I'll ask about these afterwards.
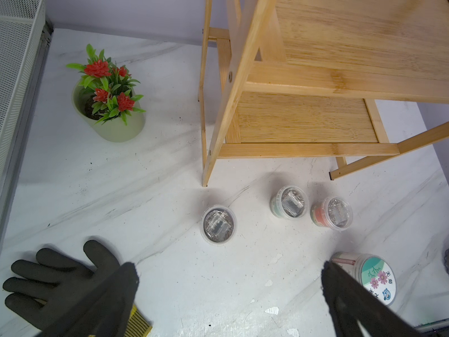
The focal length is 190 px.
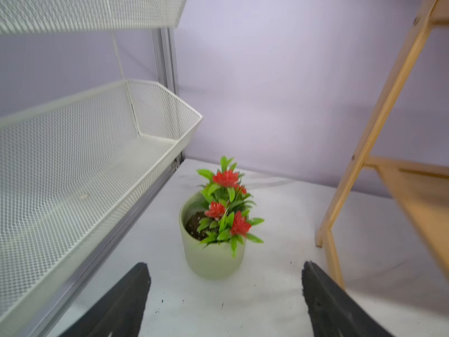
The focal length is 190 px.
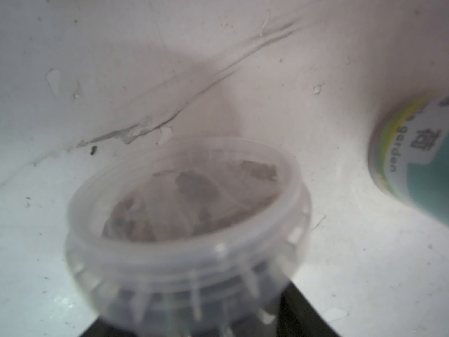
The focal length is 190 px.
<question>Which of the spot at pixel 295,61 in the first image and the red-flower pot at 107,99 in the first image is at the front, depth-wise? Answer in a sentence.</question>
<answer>Of the spot at pixel 295,61 in the first image and the red-flower pot at 107,99 in the first image, the one in front from the camera's view is the spot at pixel 295,61 in the first image.</answer>
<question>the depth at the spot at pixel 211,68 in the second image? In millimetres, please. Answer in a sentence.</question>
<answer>The photo places the spot at pixel 211,68 in the second image at a depth of 440 mm.</answer>
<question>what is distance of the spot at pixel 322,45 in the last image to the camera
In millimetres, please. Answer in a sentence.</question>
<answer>The depth of the spot at pixel 322,45 in the last image is 89 mm.</answer>
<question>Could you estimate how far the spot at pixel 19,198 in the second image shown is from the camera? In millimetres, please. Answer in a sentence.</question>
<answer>The camera sees the spot at pixel 19,198 in the second image shown at a depth of 207 mm.</answer>
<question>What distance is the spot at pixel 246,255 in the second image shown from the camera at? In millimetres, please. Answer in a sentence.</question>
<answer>The spot at pixel 246,255 in the second image shown has a depth from the camera of 328 mm.</answer>
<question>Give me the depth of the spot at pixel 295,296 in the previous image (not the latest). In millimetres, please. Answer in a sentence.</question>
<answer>The spot at pixel 295,296 in the previous image (not the latest) sits 281 mm from the camera.</answer>
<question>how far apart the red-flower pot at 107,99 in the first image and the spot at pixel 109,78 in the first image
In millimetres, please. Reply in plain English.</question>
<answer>Straight-line distance, the red-flower pot at 107,99 in the first image to the spot at pixel 109,78 in the first image: 39 mm.</answer>
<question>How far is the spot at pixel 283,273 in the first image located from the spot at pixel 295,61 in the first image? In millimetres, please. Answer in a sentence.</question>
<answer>A string stretched from the spot at pixel 283,273 in the first image to the spot at pixel 295,61 in the first image would measure 395 mm.</answer>
